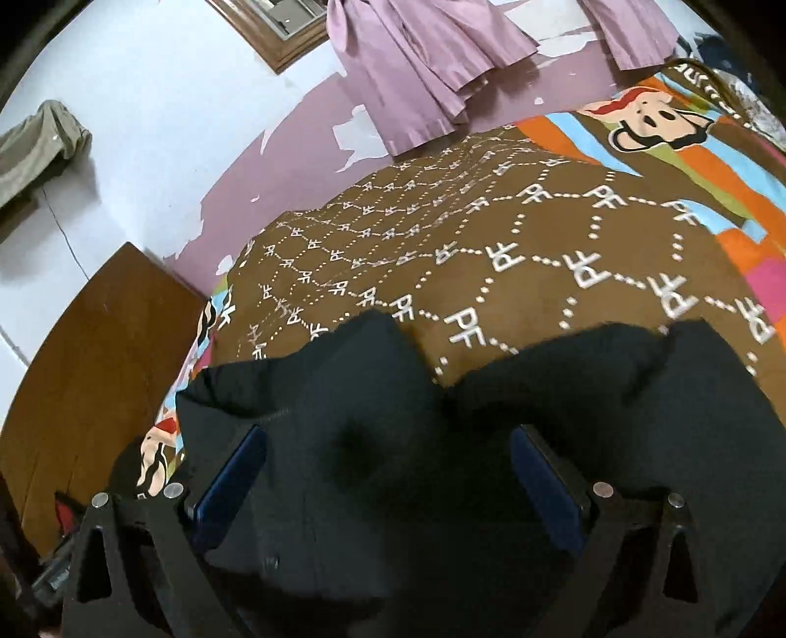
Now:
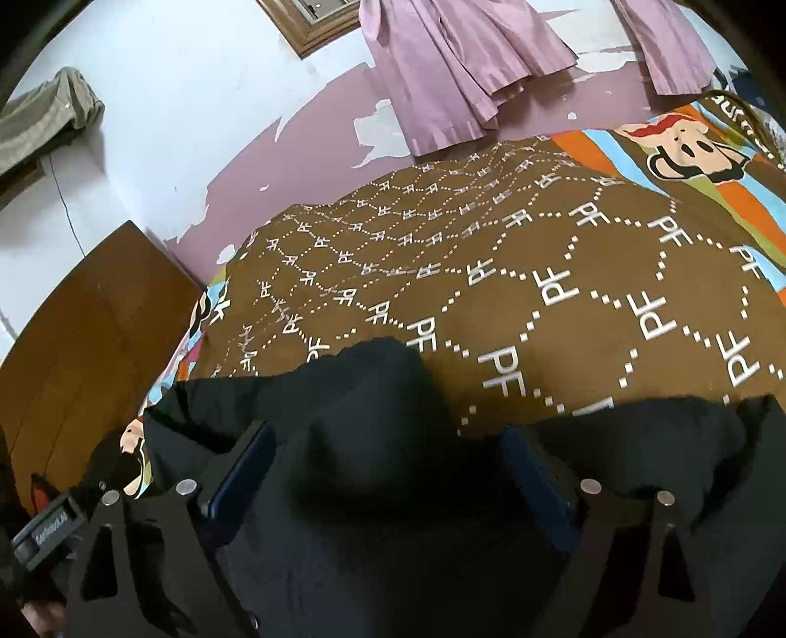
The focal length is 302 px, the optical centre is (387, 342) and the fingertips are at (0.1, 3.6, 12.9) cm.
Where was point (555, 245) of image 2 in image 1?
[504, 223]
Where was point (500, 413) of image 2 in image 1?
[466, 361]
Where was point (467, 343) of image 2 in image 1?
[436, 310]
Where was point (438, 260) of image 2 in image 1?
[414, 248]
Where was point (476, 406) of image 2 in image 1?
[446, 358]
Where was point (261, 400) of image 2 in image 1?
[274, 375]
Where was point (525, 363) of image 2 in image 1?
[482, 319]
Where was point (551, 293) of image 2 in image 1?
[501, 262]
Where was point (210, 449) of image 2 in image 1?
[242, 418]
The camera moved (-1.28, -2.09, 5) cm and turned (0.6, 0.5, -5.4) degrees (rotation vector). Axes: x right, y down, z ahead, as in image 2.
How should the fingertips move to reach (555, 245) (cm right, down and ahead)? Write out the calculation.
Match in image 1: (504, 223)
Lens distortion: too large to triangulate
Depth by eye ≈ 19.1 cm
Right of the camera ≈ 12.5 cm
Down from the camera ≈ -7.2 cm
From the fingertips = (right, down, depth) - fingertips = (12.5, -7.2, 19.1) - (0.1, 3.6, 12.9) = (12.4, -10.8, 6.2) cm
Between the fingers? no
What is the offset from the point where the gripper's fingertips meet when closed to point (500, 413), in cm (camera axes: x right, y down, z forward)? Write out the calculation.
Match in image 1: (466, 361)
Lens distortion: too large to triangulate
Depth by eye ≈ 16.4 cm
Right of the camera ≈ 6.6 cm
Down from the camera ≈ 4.2 cm
From the fingertips = (right, down, depth) - fingertips = (6.6, 4.2, 16.4) - (0.1, 3.6, 12.9) = (6.5, 0.6, 3.5) cm
Between the fingers? no
